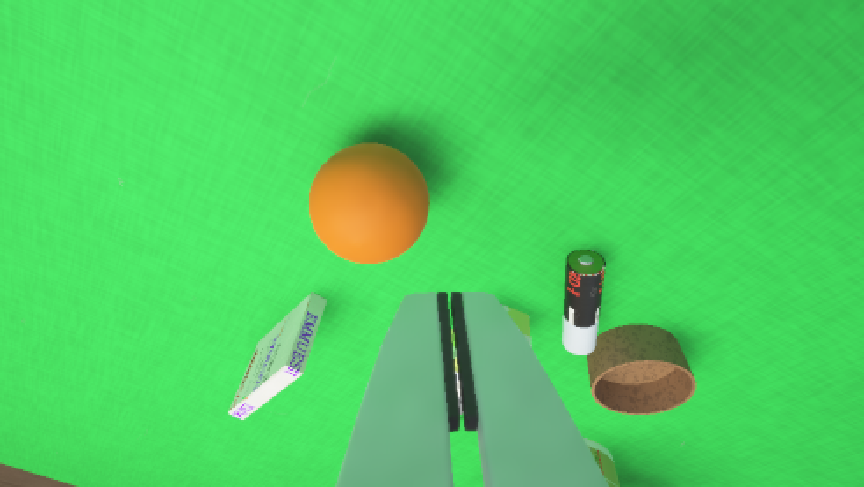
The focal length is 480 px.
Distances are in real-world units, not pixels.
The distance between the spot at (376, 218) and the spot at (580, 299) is 4 in.
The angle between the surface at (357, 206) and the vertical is 54°.
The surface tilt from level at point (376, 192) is 51°.
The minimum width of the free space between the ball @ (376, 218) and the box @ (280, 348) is 2 in.
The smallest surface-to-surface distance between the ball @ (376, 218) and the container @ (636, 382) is 4 in.
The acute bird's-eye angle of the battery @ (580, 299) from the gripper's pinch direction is 81°.
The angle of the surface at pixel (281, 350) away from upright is 1°.
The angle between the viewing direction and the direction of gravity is 43°.
